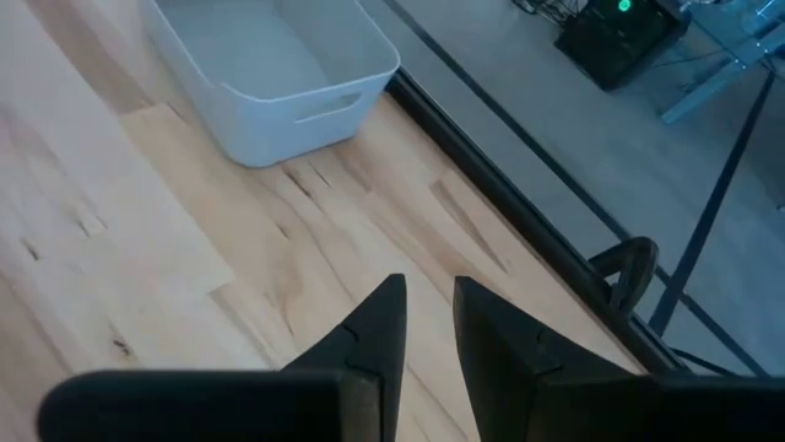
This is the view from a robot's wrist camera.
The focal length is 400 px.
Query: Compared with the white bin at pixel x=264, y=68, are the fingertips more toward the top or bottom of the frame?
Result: Bottom
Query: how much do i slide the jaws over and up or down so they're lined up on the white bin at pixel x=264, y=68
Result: Left 13.0 centimeters; up 5.9 centimeters
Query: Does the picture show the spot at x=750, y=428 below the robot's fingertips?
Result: Yes
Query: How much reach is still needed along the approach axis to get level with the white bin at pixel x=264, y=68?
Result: About 29.8 centimeters
